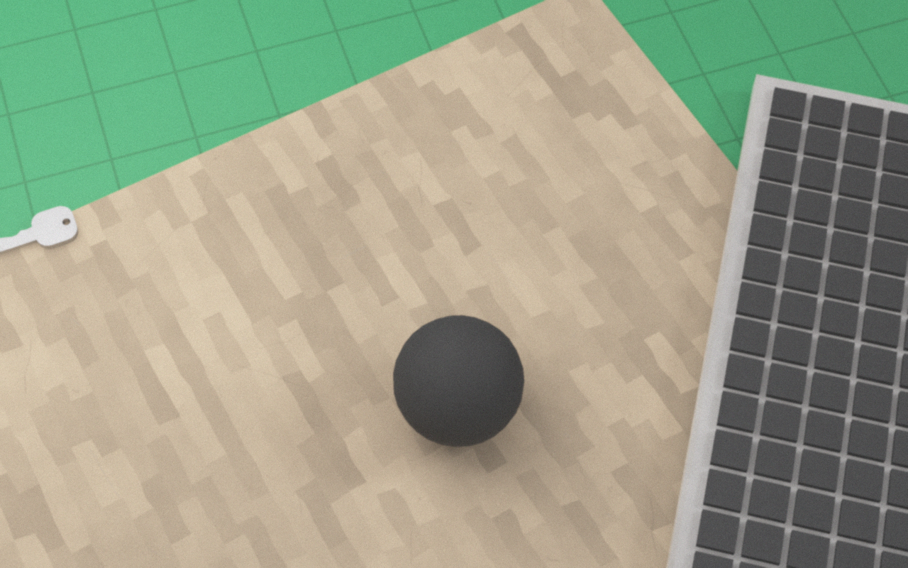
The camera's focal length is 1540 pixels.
Between the key at (45,231) and the spot at pixel (123,0), what's the distance? Use cm. Number only.

14.6

does the camera sit more than 60 cm from the key at (45,231)
Return a boolean.

true

how far between the ball at (458,380) and the spot at pixel (703,229)
Use cm. Number only.

16.9

